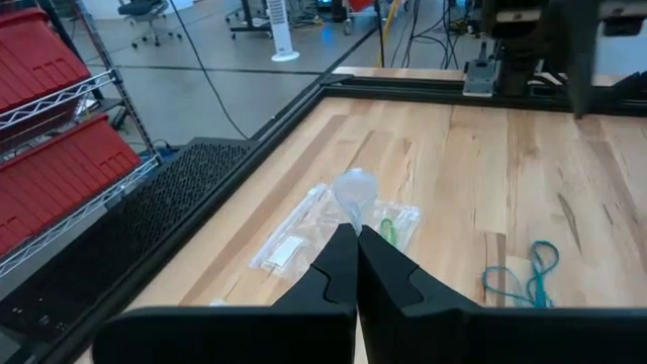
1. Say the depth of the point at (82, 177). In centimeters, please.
107.7
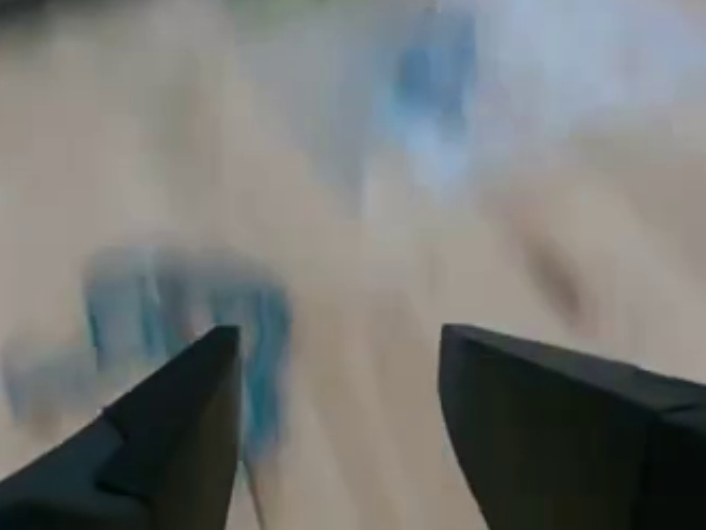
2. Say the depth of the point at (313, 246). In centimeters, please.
27.9
